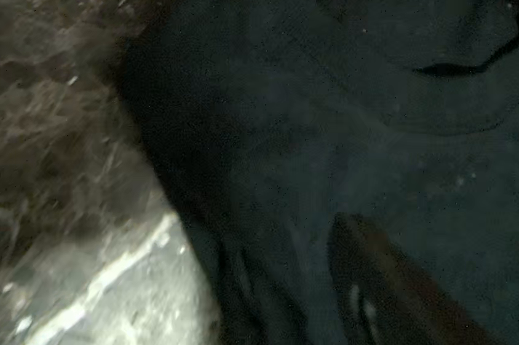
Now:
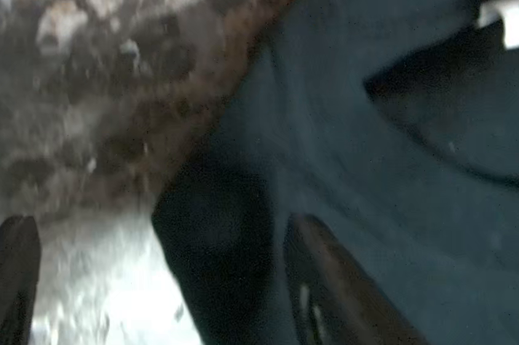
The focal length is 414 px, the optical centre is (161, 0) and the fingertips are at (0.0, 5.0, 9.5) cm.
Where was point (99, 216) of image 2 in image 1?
[72, 126]
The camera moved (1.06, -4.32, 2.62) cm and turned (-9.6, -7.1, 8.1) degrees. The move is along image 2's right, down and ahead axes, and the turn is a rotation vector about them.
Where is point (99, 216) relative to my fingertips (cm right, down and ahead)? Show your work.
Match in image 1: (72, 126)
Lens distortion: small
Corrected for the turn = (72, 126) rotated by (9.6, 7.1, -8.1) degrees = (140, 59)
Disparity in y = 59 − 216 = -157 px
Pixels from centre = 59 − 0 = 59 px
Depth = (focal length × move down − pixels from centre × move ahead) ÷ disparity = (414 × (-4.32) − 59 × 2.62) ÷ (-157) = (-1788.48 − 154.58) ÷ (-157) = -1943.06 ÷ (-157) = 12.4 cm
Right of the camera ≈ -1.9 cm
Down from the camera ≈ 6.1 cm
Offset = (right, down, depth) − fingertips = (-1.9, 6.1, 12.4) − (0.0, 5.0, 9.5) = (-1.9, 1.1, 2.9) cm
Is that point where the fingertips would close? no
